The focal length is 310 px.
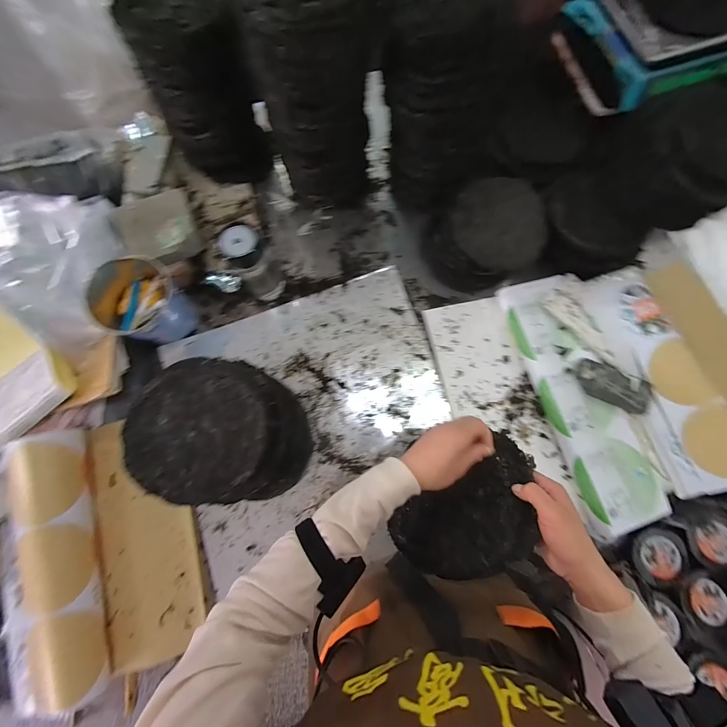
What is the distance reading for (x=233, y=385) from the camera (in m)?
0.450

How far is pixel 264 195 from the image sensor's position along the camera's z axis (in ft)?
2.431

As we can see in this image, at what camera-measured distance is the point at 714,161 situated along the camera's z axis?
511 millimetres

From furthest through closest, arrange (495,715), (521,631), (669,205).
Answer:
(669,205) > (521,631) > (495,715)

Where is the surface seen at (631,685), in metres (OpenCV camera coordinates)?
(0.235, 0.282, 0.269)

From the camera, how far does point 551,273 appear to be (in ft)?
2.243

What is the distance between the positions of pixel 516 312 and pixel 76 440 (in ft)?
2.949

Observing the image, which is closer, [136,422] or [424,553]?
[424,553]

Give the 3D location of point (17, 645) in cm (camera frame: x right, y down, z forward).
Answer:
(-57.8, 47.0, 51.3)

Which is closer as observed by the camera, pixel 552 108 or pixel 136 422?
pixel 136 422

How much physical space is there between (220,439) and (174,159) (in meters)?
0.706

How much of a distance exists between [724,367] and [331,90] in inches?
39.78

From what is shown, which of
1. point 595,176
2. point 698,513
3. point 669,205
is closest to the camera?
point 669,205

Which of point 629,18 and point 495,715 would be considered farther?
point 629,18

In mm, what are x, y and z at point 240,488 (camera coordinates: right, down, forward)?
(-177, 179, 442)

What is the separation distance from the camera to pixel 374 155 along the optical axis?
2.562ft

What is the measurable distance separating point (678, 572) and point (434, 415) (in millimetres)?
1309

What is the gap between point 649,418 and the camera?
0.605m

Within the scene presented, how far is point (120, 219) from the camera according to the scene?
63.3 cm

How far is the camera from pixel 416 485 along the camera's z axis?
355mm

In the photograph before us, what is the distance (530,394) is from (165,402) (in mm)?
670

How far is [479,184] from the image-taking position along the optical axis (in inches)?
24.93

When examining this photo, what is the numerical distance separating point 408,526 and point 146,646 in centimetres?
52.9
